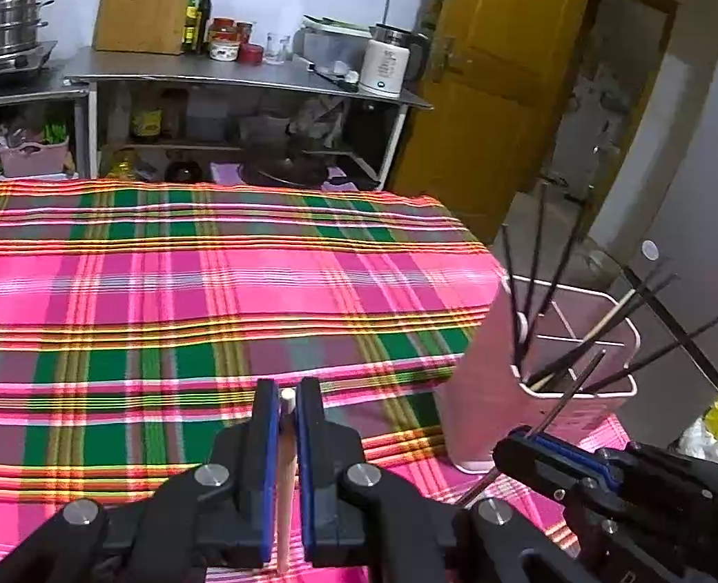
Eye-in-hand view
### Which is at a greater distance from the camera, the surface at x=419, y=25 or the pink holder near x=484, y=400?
the surface at x=419, y=25

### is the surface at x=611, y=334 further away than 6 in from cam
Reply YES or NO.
YES

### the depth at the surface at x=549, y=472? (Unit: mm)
154 mm

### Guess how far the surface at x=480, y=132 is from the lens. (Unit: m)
1.702 m

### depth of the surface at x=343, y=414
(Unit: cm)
34.7 cm

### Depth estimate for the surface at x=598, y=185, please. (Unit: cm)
339.3 cm

